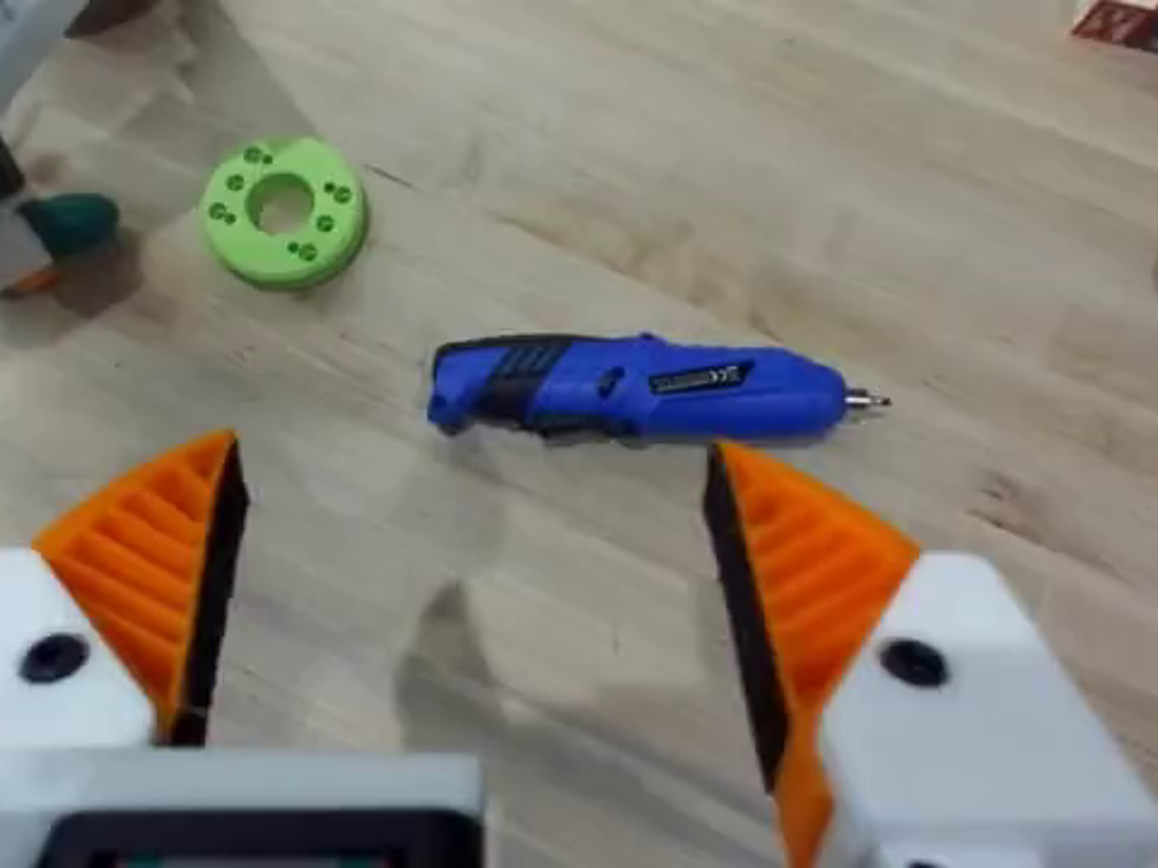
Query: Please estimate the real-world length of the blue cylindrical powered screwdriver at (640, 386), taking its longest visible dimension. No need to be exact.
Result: Roughly 218 millimeters at its longest.
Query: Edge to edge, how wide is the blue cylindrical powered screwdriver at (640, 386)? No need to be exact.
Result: 50 millimeters or so.
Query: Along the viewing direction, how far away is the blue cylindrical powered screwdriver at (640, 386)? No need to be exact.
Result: I'd say 422 millimeters.
